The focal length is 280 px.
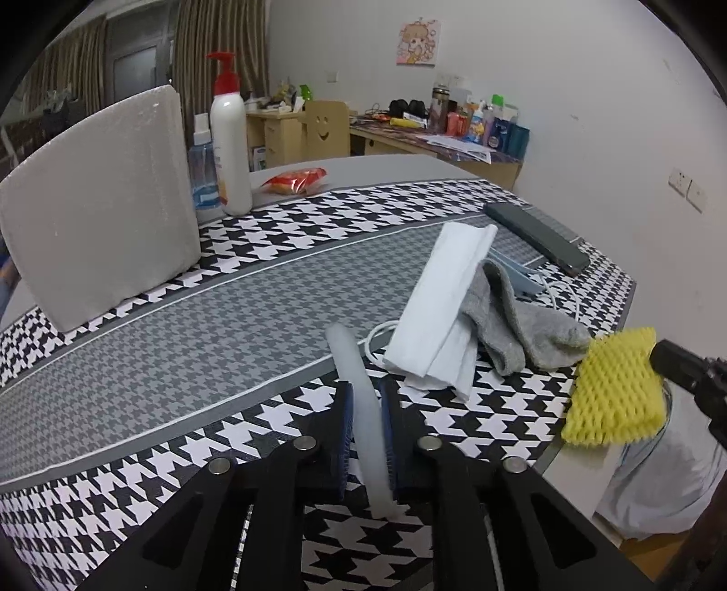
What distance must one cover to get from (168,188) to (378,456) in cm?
21.9

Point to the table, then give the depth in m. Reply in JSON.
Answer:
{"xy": [136, 327], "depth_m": 0.165}

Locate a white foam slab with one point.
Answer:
(98,204)

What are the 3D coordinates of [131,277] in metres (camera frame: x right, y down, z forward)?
(-0.198, -0.032, 0.173)

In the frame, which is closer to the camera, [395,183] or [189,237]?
[189,237]

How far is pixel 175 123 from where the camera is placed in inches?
5.05

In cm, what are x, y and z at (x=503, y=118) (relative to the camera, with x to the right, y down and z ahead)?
(58.2, -83.5, 85.9)

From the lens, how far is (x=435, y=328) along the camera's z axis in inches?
5.86

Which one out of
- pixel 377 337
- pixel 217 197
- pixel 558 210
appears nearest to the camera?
pixel 377 337

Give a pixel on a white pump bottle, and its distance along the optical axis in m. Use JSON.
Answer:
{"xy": [230, 141], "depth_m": 0.224}

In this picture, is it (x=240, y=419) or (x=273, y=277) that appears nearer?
(x=240, y=419)

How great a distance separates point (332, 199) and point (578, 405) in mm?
334

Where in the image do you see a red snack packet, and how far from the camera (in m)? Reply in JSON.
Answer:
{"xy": [296, 179], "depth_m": 0.325}

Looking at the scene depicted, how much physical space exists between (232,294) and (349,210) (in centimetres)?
17.6

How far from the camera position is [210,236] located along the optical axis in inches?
10.10

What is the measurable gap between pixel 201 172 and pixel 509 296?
36.8cm

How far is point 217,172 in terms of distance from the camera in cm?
25.3

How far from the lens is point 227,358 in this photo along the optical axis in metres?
0.158

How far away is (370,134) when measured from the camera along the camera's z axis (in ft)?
2.676

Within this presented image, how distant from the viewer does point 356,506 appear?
0.355 ft

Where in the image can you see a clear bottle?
(202,172)

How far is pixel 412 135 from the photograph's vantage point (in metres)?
0.813
